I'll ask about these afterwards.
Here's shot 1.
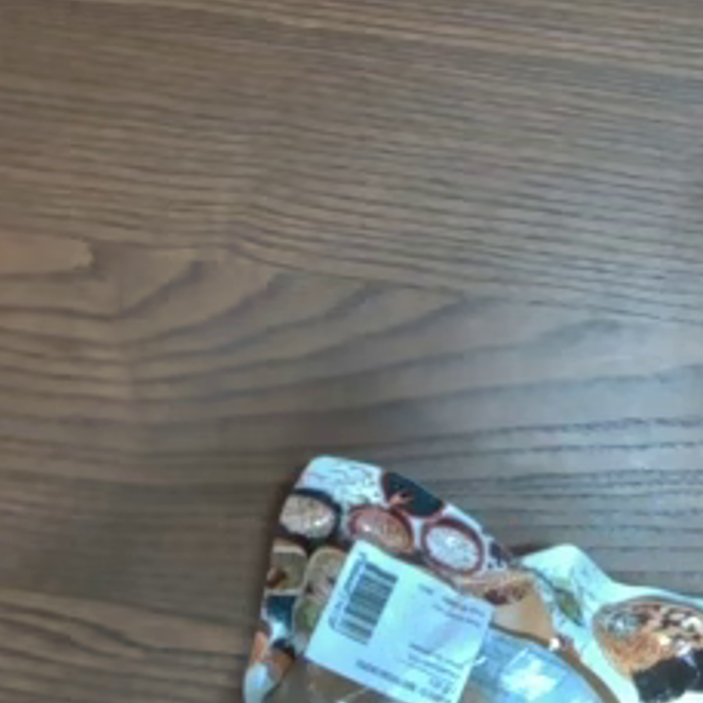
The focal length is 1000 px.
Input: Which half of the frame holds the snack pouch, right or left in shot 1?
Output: Right.
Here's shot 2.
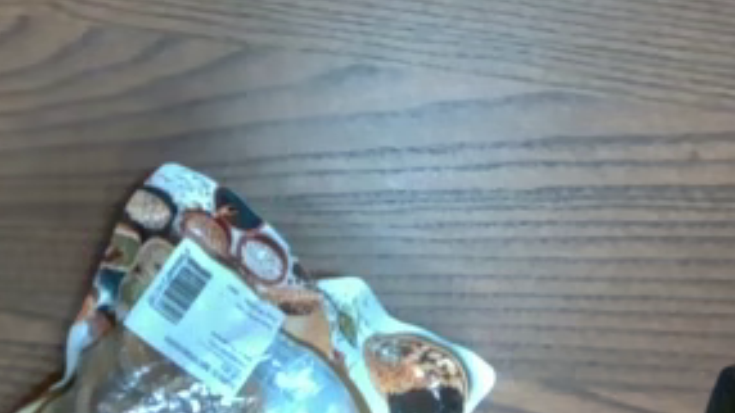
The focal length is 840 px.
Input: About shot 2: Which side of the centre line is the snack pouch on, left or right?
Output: Left.
